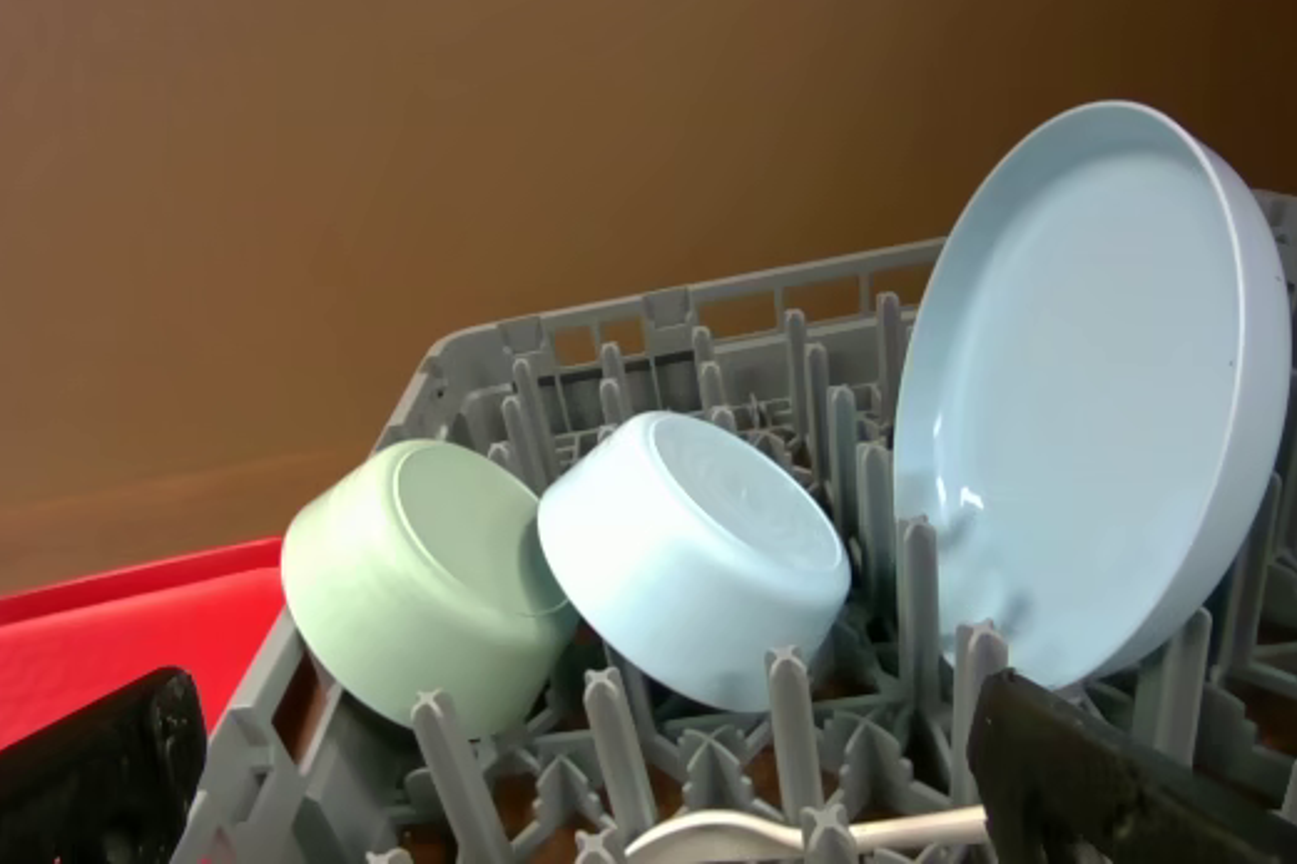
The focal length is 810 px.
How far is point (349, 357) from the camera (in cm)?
63.2
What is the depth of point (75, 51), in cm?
54.2
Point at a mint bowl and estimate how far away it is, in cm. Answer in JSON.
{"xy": [421, 578], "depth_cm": 26.4}
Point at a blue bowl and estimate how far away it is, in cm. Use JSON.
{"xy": [708, 554], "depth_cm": 25.5}
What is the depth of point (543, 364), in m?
0.525
